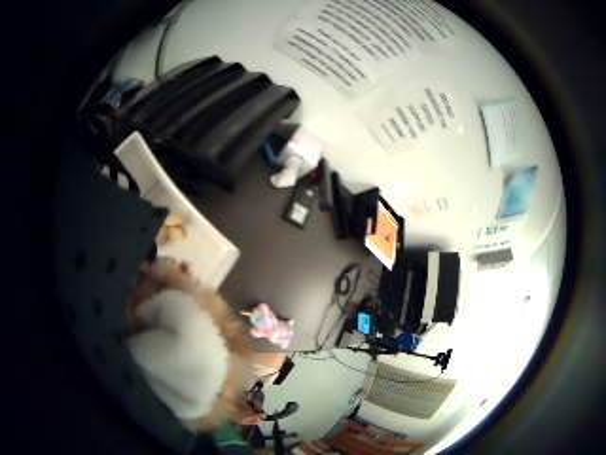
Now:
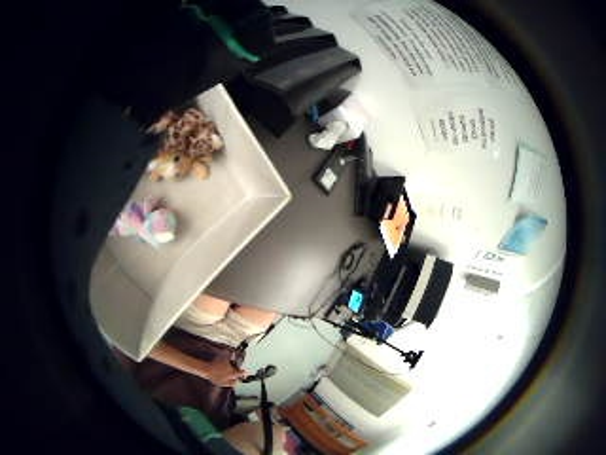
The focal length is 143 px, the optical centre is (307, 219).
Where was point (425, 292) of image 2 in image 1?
[438, 291]
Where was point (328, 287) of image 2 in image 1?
[329, 316]
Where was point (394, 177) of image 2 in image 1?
[368, 190]
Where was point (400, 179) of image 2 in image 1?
[374, 191]
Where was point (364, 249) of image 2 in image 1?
[359, 269]
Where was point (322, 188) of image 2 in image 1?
[296, 224]
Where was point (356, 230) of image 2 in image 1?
[345, 253]
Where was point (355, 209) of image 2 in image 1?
[335, 234]
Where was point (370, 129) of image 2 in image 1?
[328, 153]
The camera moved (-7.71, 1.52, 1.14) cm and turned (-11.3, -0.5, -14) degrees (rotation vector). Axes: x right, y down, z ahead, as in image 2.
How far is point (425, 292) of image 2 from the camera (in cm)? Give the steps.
In image 1: (438, 291)
Lens distortion: too large to triangulate
Estimated depth ~ 77.8 cm
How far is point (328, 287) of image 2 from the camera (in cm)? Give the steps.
In image 1: (329, 316)
Lens distortion: too large to triangulate
Estimated depth ~ 54.8 cm
